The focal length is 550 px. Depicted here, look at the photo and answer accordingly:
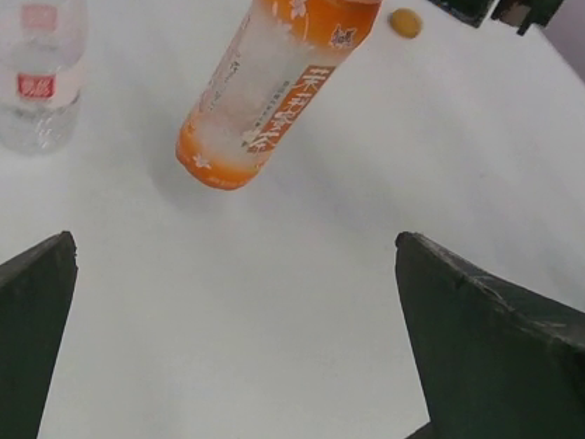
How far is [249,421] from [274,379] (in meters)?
0.036

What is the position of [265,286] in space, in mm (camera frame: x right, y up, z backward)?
(-22, -54, -449)

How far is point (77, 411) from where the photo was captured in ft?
1.178

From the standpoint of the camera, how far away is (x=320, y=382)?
432 millimetres

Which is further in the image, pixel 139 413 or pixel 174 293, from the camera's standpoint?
pixel 174 293

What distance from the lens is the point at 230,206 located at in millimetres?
469

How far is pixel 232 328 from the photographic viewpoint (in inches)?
16.65

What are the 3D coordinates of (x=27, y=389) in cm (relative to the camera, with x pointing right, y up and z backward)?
(-5.6, -3.6, -11.4)

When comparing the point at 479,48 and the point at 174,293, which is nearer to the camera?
the point at 174,293

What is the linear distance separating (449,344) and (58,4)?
295 mm

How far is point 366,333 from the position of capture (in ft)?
1.525

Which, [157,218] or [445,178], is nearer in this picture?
[157,218]

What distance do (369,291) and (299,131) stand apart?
16.6 centimetres

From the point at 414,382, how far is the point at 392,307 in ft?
0.202

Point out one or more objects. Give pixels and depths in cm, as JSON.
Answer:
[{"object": "taller orange-drink bottle", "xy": [264, 91], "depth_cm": 32.1}]

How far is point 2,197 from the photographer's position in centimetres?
39.9

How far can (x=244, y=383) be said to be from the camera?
1.342 ft

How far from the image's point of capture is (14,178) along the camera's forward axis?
1.339ft
